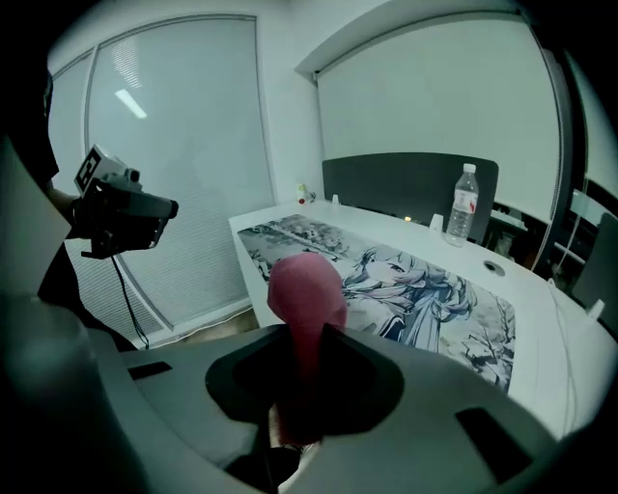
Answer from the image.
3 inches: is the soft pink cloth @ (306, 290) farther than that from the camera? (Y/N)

Y

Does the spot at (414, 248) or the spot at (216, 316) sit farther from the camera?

spot at (216, 316)

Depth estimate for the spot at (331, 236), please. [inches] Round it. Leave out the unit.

17

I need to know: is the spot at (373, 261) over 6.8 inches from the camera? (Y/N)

Y

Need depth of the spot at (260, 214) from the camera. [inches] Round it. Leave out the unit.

32

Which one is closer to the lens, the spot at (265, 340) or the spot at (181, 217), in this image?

spot at (265, 340)

